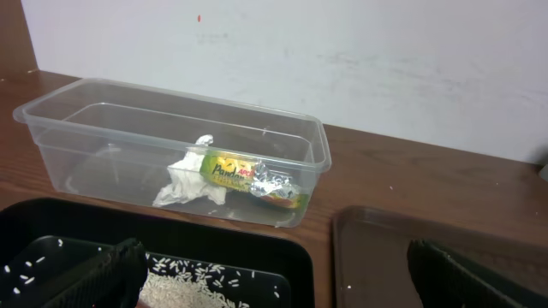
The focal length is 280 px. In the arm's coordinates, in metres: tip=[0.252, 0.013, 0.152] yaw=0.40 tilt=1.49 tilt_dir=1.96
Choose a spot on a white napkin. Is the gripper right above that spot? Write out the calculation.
White napkin: at (189, 187)
Spot straight below the gripper: below the picture
Offset right in the picture ≈ -0.070 m
Offset up in the picture ≈ 0.177 m
Picture right, in the arm's axes = (cos(yaw), sin(yaw)) = (cos(0.40), sin(0.40)) = (0.921, 0.389)
Picture up, in the arm's axes = (-sin(yaw), cos(yaw)) = (-0.389, 0.921)
Move = offset right × picture right + offset up × picture up = -0.070 × (0.921, 0.389) + 0.177 × (-0.389, 0.921) = (-0.133, 0.136) m
Target = tip + move = (0.252, 0.013) + (-0.133, 0.136) = (0.119, 0.149) m
Distance to move = √((-0.133)² + 0.136²) = 0.190 m
Lined up (within 0.02 m)? 0.190 ≥ 0.02, so no
